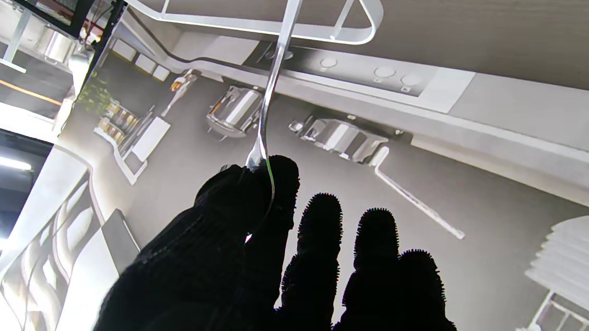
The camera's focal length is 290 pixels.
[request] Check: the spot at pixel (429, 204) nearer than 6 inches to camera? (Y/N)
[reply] N
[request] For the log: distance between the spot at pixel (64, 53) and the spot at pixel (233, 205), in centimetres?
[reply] 300.2 centimetres
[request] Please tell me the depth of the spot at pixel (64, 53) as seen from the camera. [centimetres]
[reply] 228.4 centimetres
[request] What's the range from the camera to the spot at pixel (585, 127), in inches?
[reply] 9.6 inches
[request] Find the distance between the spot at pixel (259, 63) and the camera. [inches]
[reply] 21.5 inches
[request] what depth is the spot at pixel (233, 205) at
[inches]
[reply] 3.1 inches
